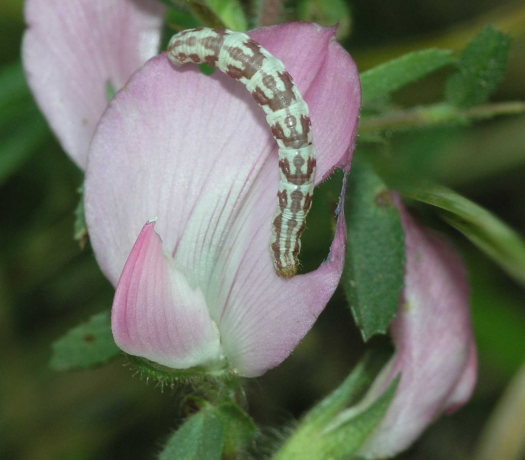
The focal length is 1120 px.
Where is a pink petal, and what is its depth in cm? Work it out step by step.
Location: (217, 191)
Edge pixels: (190, 65), (253, 373)
Span in pixels = √((253 − 190)² + (373 − 65)²) = 314 px
Physical span ≈ 1.5 cm
Depth = focal length × physical span ÷ span in pixels = 1120 × 1.5 ÷ 314 = 5.4 cm
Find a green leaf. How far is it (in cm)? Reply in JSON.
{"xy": [372, 252], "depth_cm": 5.8}
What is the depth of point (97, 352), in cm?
6.3
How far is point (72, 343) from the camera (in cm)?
6.4
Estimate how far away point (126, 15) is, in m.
0.06
